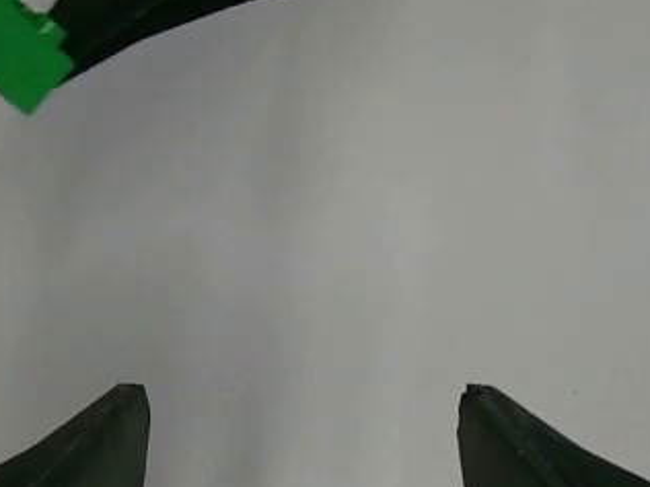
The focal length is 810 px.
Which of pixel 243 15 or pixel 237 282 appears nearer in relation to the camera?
pixel 237 282

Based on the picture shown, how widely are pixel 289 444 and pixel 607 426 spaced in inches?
6.83

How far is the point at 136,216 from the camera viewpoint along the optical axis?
1.386 feet

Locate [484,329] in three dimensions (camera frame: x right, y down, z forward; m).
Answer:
(0.086, 0.047, 0.437)

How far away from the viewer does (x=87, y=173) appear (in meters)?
0.425

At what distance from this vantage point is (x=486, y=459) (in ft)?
0.419

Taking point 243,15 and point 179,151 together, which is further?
point 243,15

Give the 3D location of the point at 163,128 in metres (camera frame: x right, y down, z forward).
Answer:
(-0.087, -0.062, 0.441)

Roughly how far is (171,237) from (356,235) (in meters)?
0.099

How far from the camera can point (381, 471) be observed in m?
0.403

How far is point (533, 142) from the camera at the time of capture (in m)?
0.479

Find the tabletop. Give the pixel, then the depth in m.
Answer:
(321,204), 0.443 m

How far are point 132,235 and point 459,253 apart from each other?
0.176 metres

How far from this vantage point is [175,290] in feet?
1.357

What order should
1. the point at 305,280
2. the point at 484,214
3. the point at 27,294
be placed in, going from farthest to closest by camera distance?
the point at 484,214
the point at 305,280
the point at 27,294

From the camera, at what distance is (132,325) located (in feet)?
1.325

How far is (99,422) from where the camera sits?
0.123 meters

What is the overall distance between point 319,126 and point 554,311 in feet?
0.544
